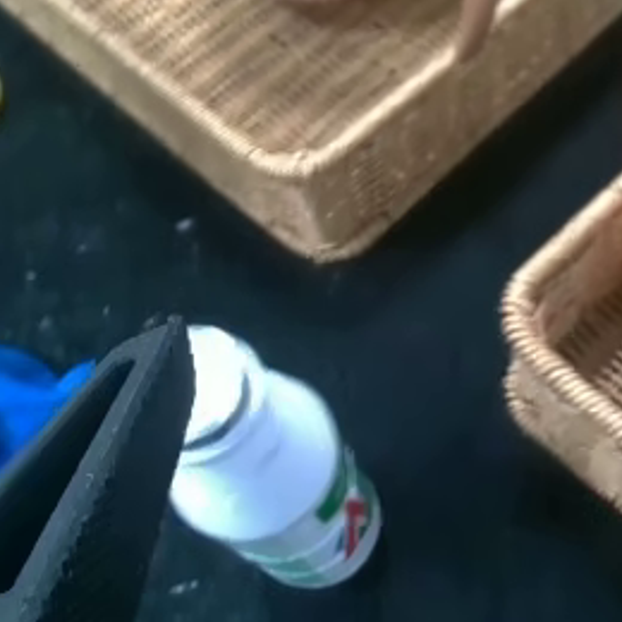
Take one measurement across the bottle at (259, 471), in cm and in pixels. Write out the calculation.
True size ≈ 5.0 cm
Opposite edges: (213, 540), (314, 391)
Size in the image = √((314 - 213)² + (540 - 391)²) = 180 px
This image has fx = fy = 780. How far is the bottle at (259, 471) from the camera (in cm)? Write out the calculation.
Distance = focal length · true size / size in the image = 780 · 5.0 / 180 = 21.7 cm
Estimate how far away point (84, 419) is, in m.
0.100
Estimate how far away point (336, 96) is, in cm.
39.5
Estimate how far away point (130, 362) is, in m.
0.112
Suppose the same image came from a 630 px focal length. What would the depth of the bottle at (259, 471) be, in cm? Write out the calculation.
Distance = focal length · true size / size in the image = 630 · 5.0 / 180 = 17.5 cm
